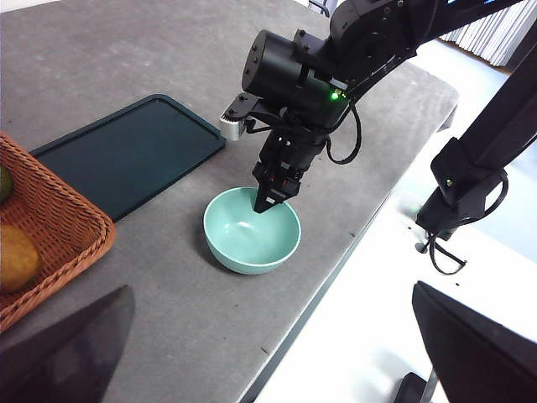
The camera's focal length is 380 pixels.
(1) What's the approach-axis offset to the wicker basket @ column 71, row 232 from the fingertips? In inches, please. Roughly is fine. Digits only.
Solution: 11
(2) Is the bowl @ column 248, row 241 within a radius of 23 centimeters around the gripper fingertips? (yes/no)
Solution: no
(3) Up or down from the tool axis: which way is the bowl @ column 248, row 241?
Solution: down
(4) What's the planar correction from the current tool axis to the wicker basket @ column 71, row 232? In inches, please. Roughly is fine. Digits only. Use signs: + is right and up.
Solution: -9, -4
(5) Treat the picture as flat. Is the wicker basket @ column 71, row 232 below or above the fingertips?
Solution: above
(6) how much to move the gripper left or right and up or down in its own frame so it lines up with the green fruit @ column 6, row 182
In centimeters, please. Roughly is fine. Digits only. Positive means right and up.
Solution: -31, -6
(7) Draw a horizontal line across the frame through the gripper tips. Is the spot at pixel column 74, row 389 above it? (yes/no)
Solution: no
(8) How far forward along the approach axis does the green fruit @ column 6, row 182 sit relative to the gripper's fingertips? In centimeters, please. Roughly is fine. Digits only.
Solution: 31
